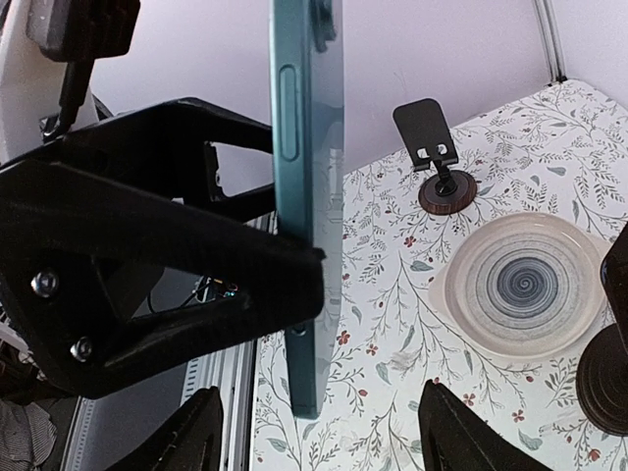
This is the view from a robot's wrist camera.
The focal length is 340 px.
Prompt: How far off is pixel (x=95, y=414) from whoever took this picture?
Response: Approximately 56 centimeters.

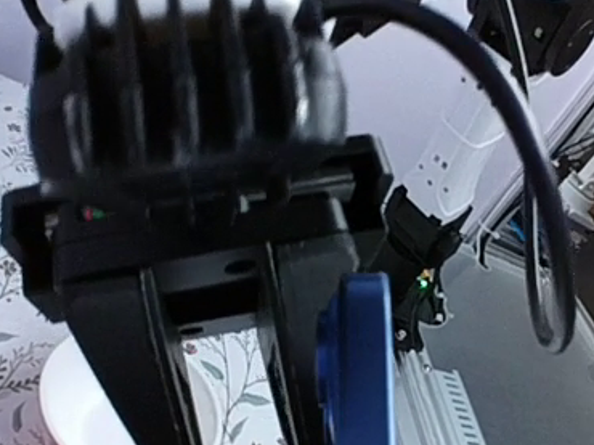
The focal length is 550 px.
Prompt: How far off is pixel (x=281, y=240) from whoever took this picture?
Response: Approximately 12 centimeters.

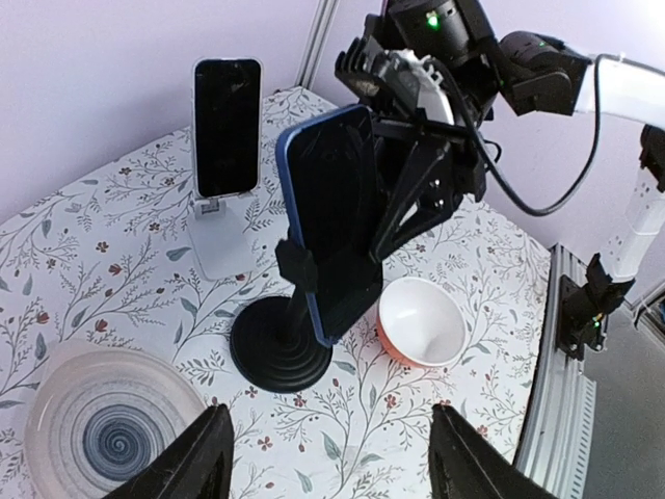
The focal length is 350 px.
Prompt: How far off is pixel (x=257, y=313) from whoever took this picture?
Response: Approximately 38 centimeters.

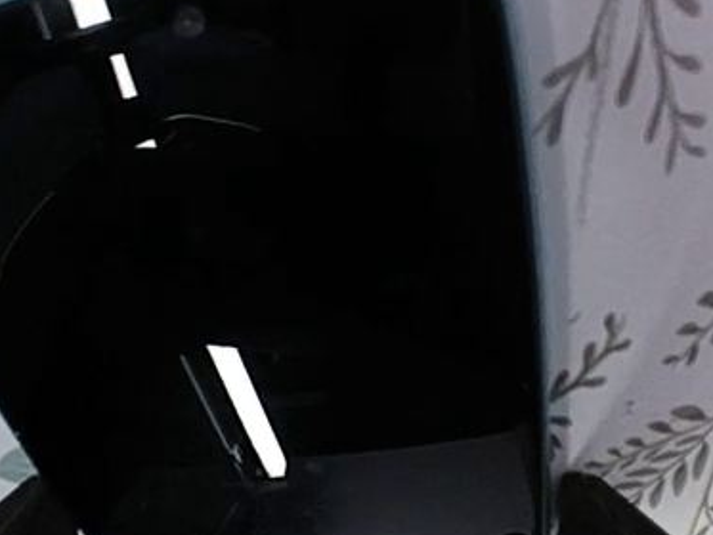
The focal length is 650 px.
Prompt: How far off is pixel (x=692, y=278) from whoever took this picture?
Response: Approximately 8 centimeters.

